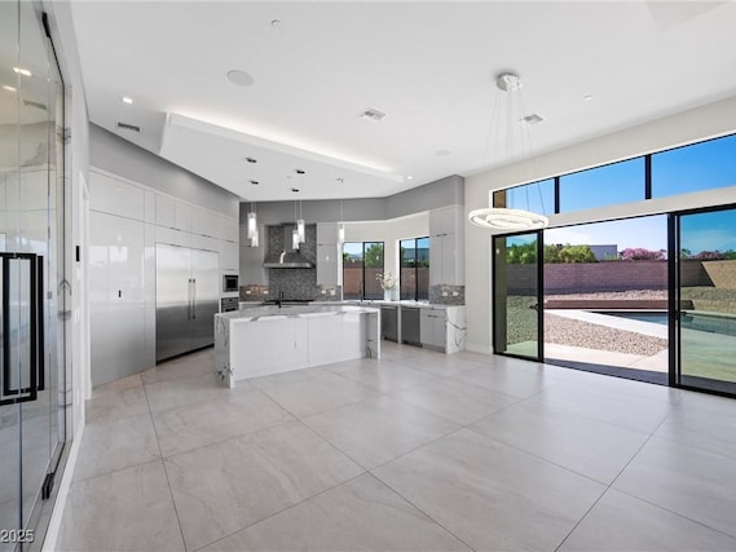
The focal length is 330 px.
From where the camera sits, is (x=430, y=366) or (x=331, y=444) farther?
(x=430, y=366)

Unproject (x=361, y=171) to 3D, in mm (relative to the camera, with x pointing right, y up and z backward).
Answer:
(-104, 1774, -5586)

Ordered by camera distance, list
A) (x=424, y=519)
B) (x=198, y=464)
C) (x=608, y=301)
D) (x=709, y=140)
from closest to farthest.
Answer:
(x=424, y=519) < (x=198, y=464) < (x=709, y=140) < (x=608, y=301)

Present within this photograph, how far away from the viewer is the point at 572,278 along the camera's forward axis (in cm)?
793

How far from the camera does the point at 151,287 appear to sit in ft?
16.8

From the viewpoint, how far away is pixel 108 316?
450 centimetres

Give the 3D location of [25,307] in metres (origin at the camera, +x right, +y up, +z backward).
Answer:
(-1.53, -0.14, -1.51)

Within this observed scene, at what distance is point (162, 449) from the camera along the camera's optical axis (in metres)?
2.73

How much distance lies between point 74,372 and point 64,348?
1.14ft

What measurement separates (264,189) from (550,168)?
5116mm

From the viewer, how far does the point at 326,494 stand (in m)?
2.12

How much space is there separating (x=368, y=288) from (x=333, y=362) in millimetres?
3509

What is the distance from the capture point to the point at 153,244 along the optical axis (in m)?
5.15

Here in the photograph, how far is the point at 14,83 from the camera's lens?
142 centimetres

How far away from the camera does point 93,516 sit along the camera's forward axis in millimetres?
1963

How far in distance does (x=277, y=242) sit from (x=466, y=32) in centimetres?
662

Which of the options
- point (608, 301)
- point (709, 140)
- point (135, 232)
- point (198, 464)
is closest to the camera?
point (198, 464)

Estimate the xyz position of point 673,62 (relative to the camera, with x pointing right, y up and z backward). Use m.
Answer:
(2.91, 2.03, -3.07)

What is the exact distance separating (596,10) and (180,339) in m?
6.72

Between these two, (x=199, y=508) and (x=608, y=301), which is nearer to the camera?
(x=199, y=508)

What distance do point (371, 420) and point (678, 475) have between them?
236 cm

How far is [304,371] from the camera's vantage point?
16.3 ft

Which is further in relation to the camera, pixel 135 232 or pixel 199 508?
pixel 135 232
